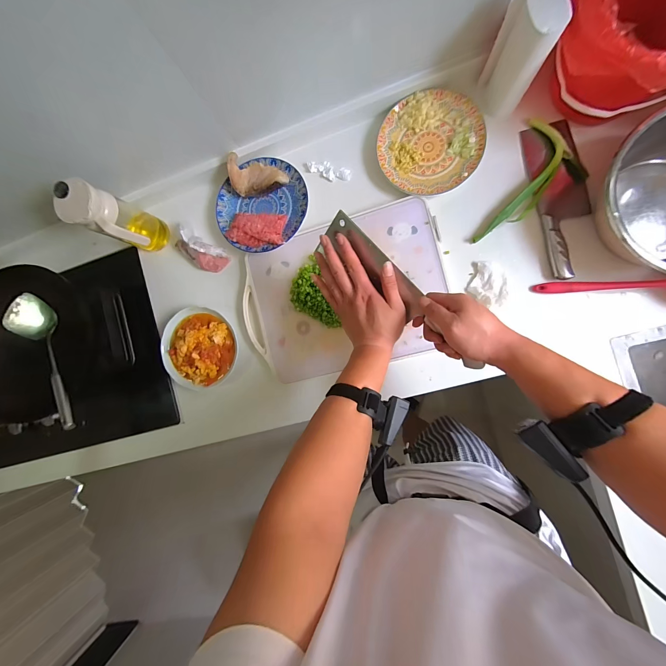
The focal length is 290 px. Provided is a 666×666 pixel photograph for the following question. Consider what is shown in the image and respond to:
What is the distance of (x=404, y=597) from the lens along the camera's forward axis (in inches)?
9.57

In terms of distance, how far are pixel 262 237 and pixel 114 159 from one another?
0.608 metres

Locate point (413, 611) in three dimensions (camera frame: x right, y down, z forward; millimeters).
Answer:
(64, 222, 229)

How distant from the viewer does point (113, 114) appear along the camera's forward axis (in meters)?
0.775

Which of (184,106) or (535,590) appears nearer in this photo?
(535,590)

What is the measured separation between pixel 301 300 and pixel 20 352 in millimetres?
658

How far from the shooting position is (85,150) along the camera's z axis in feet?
2.502

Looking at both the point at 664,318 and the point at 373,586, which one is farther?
the point at 664,318

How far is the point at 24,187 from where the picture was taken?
0.669 m

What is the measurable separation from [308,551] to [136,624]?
2354 millimetres

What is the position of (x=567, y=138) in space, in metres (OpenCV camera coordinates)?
(0.457, -0.379, 0.560)

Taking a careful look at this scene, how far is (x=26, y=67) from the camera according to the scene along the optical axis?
63.5 cm

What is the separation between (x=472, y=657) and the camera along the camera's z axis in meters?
0.190

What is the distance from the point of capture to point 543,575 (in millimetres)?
266

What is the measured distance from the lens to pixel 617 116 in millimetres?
502

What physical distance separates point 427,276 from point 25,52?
3.299ft

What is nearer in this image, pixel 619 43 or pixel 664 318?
pixel 619 43

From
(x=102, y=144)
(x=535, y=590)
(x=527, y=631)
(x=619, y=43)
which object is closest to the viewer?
(x=527, y=631)

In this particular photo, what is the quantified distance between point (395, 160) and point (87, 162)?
81.6 cm

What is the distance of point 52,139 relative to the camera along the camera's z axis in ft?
2.299

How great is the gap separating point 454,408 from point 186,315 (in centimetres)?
155.3

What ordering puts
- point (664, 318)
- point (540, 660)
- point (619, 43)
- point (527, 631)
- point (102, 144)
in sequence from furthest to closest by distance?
1. point (102, 144)
2. point (664, 318)
3. point (619, 43)
4. point (527, 631)
5. point (540, 660)

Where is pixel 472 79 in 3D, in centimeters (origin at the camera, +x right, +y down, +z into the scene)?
(27.4, -49.9, 56.6)
